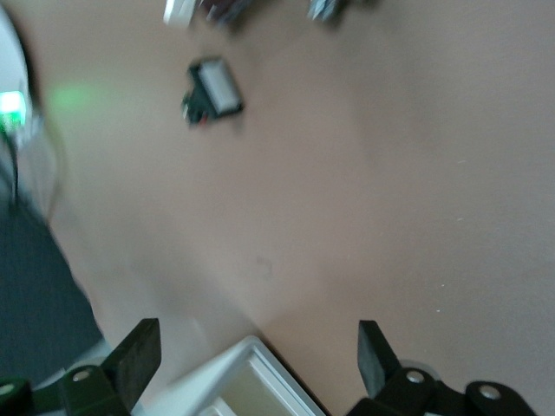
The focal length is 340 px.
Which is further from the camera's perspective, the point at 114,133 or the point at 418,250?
the point at 114,133

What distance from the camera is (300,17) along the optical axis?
9.75 inches

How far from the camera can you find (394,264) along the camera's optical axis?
0.284 m

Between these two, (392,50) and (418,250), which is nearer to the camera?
(392,50)

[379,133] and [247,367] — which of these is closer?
[379,133]

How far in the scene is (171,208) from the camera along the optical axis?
0.416m

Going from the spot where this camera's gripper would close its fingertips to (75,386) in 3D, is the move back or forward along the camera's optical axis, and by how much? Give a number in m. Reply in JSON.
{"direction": "back", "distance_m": 0.064}

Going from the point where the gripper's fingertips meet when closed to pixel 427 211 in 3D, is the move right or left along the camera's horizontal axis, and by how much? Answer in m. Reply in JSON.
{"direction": "right", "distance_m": 0.122}

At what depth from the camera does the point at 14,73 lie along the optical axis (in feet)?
1.475

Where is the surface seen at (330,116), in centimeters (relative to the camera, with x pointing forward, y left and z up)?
(26.4, -4.0, 7.5)

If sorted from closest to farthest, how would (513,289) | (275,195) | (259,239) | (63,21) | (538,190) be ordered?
(538,190), (513,289), (275,195), (259,239), (63,21)

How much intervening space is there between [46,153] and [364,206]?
1.709 ft

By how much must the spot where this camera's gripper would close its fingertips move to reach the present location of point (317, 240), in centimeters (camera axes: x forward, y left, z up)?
(15.2, -4.6, 3.5)

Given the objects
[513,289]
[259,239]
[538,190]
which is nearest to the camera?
[538,190]

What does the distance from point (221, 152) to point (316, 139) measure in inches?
4.23

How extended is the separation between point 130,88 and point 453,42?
323mm

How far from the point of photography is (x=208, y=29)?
29.2 centimetres

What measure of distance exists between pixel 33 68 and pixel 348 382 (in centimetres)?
57.4

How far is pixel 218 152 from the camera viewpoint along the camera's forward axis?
339mm

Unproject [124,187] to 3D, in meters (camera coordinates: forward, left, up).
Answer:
(0.453, 0.211, 0.033)

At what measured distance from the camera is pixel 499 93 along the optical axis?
0.203m

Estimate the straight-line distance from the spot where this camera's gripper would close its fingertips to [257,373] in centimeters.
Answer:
26.6

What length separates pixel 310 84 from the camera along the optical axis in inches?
10.35

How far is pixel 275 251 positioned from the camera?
1.150 feet

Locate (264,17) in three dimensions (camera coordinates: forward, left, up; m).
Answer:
(0.262, 0.013, 0.153)

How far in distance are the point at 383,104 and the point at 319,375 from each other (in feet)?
1.008

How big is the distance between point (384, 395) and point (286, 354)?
334mm
